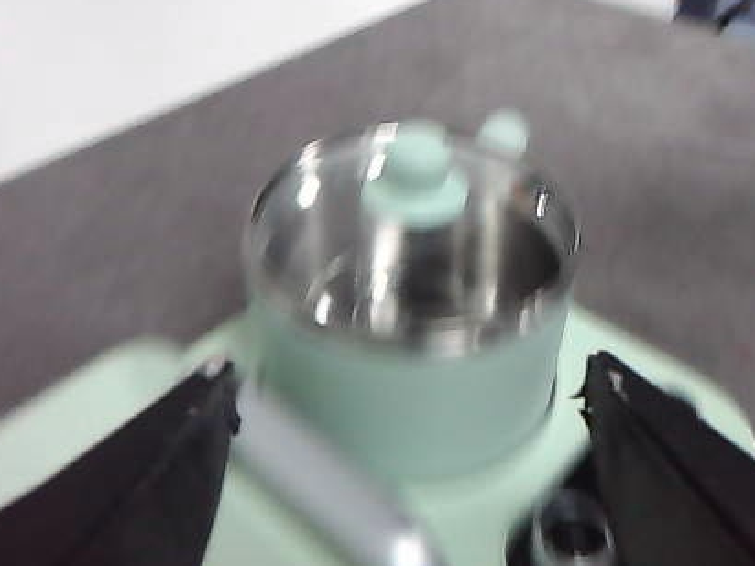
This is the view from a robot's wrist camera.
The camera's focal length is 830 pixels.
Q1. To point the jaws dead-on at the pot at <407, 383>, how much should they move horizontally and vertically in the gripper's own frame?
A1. 0.3 centimetres left / 12.5 centimetres down.

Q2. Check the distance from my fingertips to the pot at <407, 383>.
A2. 22.3 centimetres.

